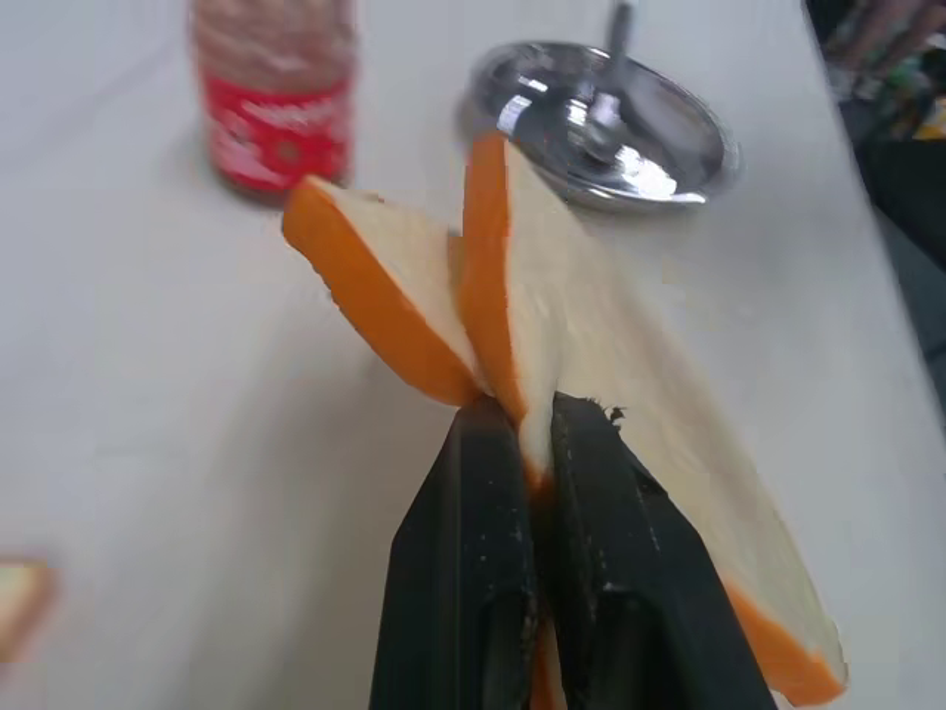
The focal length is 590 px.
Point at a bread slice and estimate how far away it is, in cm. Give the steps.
Location: (379, 255)
Opposite edges: (328, 184), (477, 378)
Apparent size = √((477 - 328)² + (378 - 184)²) = 245 px
Real size ≈ 4.0 cm
Depth = focal length · real size / apparent size = 590 · 4.0 / 245 = 9.6 cm
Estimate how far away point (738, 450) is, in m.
0.144
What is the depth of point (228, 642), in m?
0.148
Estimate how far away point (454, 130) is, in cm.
30.8
